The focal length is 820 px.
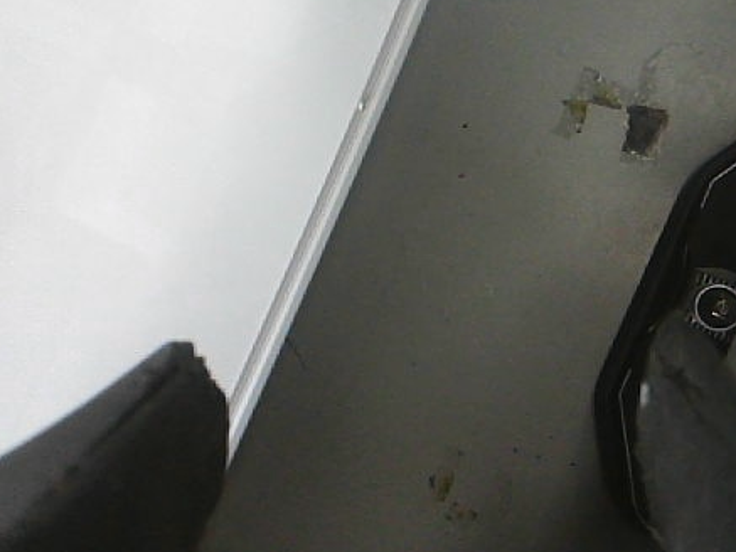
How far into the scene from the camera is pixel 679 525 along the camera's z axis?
102 mm

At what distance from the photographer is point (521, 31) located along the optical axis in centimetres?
104.0

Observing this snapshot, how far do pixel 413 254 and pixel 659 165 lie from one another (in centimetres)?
33.3

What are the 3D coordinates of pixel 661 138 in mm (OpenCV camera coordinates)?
(369, -172, 1009)

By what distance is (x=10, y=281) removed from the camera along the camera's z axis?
328mm

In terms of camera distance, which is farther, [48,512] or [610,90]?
[610,90]

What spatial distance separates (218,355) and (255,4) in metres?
0.167

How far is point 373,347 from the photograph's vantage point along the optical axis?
3.566ft

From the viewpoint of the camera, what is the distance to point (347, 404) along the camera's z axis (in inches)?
43.11

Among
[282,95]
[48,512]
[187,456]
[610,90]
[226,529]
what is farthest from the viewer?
[226,529]

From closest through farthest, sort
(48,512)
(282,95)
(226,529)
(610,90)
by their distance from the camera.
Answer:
(48,512)
(282,95)
(610,90)
(226,529)

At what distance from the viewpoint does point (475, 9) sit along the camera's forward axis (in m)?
1.051

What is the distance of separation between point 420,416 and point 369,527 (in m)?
0.155

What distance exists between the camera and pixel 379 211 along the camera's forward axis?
1.082 meters

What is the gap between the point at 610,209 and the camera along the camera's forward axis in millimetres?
1023

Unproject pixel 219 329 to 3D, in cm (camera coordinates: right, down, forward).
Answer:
(-7.1, 2.5, 40.7)

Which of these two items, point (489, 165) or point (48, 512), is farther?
point (489, 165)

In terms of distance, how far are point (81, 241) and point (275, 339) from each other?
0.123 m

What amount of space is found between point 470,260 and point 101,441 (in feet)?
3.225

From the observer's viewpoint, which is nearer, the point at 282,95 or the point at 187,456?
the point at 187,456

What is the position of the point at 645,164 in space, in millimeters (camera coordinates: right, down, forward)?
(350, -141, 1013)

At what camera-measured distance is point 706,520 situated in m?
0.094

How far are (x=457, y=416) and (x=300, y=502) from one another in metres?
0.234
